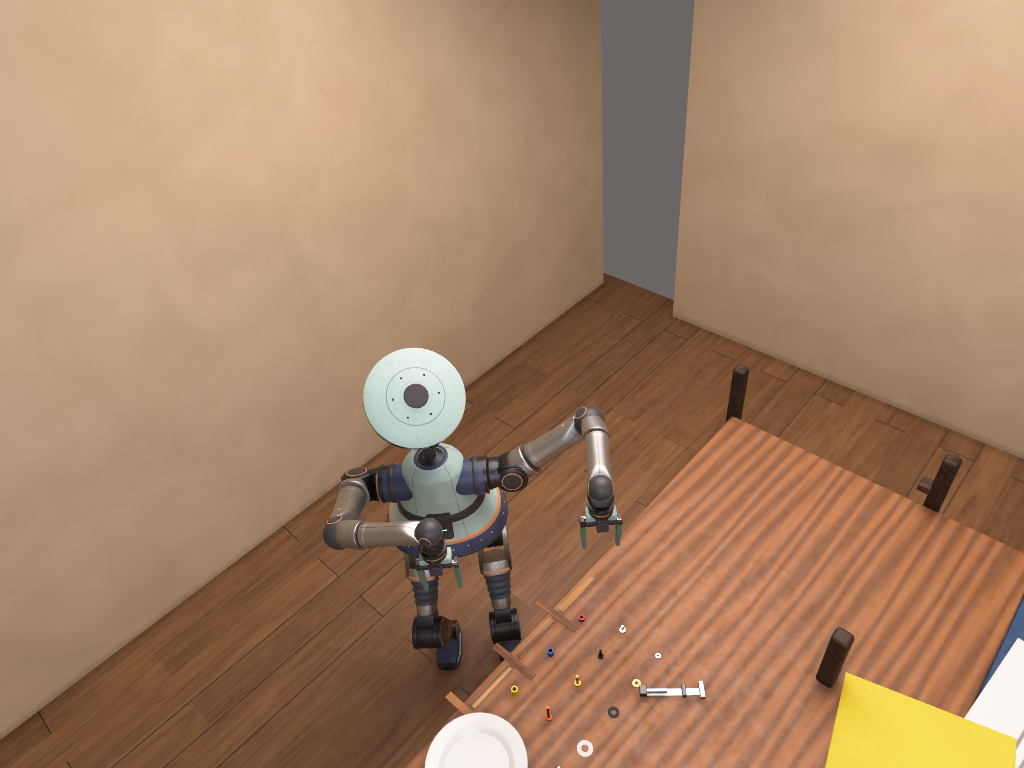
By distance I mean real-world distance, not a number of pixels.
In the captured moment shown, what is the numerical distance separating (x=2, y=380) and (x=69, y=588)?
3.129 feet

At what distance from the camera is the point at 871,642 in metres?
2.14

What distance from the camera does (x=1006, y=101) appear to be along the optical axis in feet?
9.07

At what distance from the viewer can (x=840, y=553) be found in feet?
7.79

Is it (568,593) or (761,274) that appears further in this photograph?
(761,274)

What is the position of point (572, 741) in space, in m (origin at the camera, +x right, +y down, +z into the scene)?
(0.167, 0.986, 2.008)

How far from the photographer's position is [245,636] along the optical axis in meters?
3.16

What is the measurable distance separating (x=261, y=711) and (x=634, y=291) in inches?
128.32

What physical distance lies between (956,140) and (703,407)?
1.68 metres

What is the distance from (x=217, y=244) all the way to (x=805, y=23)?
102.11 inches

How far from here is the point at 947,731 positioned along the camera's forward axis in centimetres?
193.6

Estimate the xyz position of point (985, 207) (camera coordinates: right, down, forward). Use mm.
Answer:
(1959, -730, 3012)

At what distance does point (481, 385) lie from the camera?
167.31 inches

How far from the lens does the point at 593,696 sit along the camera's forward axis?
2.10 m

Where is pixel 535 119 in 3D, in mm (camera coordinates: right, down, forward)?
(122, -1369, 3766)

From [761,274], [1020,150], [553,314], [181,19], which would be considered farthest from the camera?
[553,314]

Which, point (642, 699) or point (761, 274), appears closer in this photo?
point (642, 699)

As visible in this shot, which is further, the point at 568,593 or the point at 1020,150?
the point at 1020,150

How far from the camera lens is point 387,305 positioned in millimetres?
3520

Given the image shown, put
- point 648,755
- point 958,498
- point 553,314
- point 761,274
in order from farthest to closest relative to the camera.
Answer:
1. point 553,314
2. point 761,274
3. point 958,498
4. point 648,755

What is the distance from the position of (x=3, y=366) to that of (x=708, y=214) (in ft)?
10.77

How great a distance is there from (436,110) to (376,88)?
353 mm

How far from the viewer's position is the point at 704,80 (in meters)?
3.56
